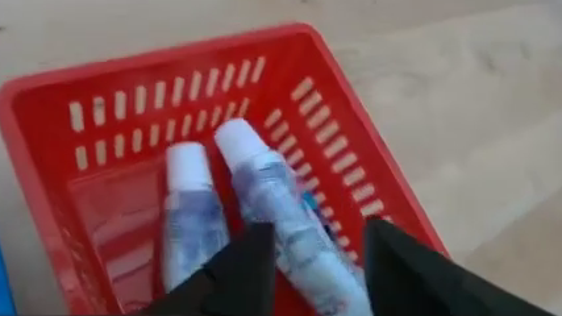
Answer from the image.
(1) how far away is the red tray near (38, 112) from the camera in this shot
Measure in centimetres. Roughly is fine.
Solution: 12 centimetres
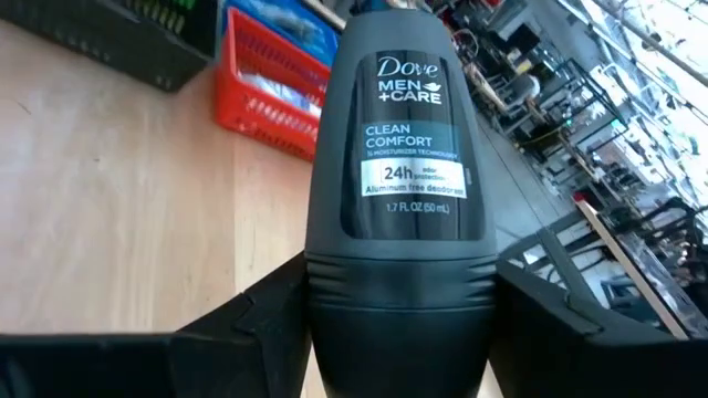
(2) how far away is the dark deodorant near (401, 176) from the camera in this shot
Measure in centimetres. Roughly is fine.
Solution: 8 centimetres
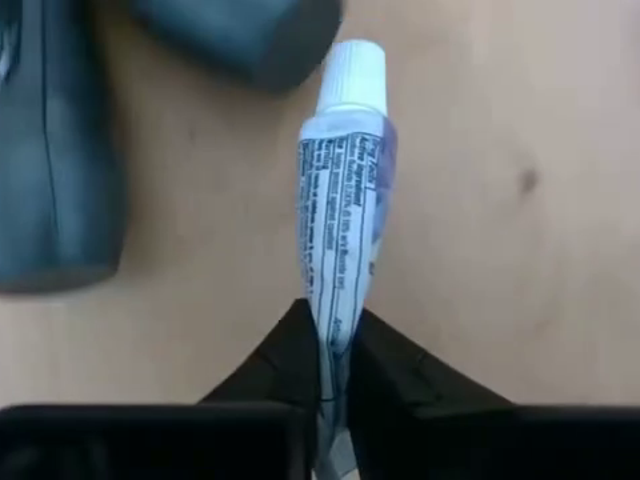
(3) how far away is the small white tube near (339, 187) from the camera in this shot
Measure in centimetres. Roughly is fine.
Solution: 9 centimetres
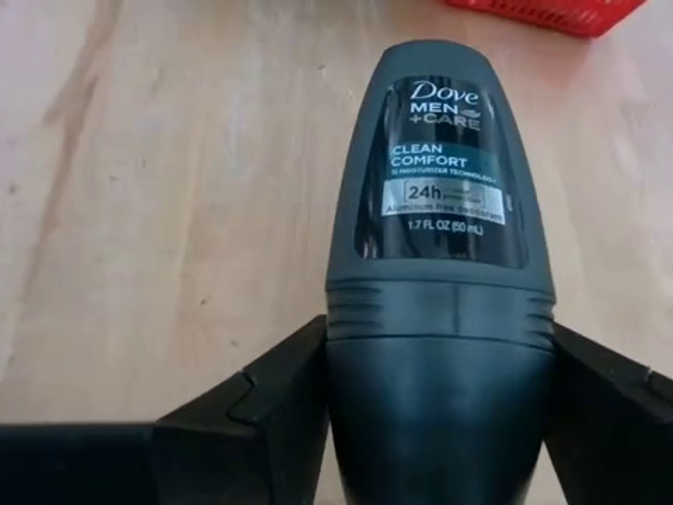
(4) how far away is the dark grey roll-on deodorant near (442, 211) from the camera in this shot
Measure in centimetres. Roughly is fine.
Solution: 8 centimetres
